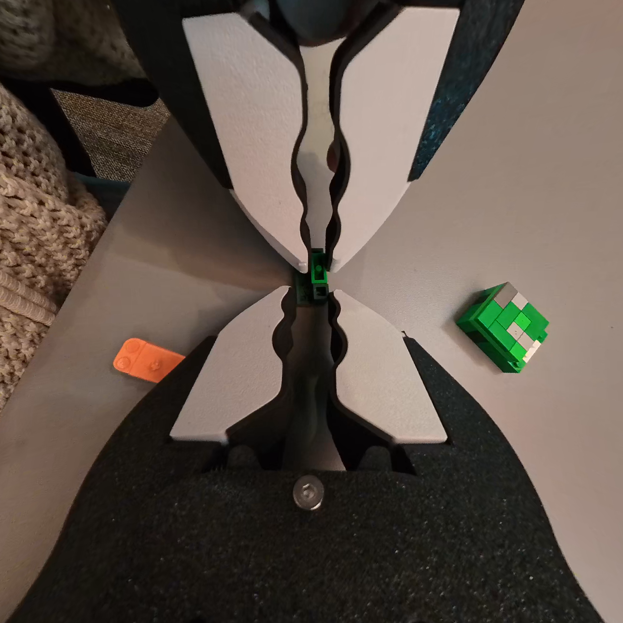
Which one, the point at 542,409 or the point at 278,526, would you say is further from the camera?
the point at 542,409

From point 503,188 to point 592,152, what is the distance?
0.090 m

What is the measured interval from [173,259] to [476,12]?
0.147 metres

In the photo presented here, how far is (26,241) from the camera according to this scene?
0.427ft

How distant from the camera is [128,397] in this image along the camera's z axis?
127 mm

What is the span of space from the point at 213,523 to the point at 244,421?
2.2cm

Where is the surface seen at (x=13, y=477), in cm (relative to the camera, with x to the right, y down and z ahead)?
(-13.0, 7.3, 11.4)

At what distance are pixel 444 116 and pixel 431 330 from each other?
0.356ft

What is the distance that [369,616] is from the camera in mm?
37

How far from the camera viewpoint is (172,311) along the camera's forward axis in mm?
138

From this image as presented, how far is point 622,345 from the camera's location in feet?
0.553

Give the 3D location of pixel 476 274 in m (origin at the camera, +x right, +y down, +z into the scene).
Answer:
(0.105, -0.024, 0.166)

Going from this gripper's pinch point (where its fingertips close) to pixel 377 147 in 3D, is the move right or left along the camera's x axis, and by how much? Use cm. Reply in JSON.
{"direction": "right", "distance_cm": 2.0}

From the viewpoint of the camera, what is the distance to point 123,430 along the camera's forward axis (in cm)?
6.4

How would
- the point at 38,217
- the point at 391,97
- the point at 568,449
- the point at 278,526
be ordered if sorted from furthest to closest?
the point at 568,449 > the point at 38,217 > the point at 391,97 > the point at 278,526

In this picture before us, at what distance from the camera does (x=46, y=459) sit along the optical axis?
117mm

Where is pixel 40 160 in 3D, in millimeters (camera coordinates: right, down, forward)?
(-155, -86, 149)

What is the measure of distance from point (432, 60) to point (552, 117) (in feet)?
0.733

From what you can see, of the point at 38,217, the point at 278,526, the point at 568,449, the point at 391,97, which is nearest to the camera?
the point at 278,526

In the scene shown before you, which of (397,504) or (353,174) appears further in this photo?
(353,174)

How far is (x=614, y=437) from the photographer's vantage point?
0.508 feet

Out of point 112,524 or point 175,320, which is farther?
point 175,320

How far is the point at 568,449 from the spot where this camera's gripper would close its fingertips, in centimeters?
17.2

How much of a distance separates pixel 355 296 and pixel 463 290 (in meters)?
0.070

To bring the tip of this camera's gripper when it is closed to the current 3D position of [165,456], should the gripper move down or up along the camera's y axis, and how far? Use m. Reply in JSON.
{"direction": "down", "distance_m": 0.042}

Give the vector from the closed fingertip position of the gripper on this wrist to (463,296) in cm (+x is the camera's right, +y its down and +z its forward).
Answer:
(9.4, 0.0, 1.8)

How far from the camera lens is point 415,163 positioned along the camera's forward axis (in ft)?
0.283
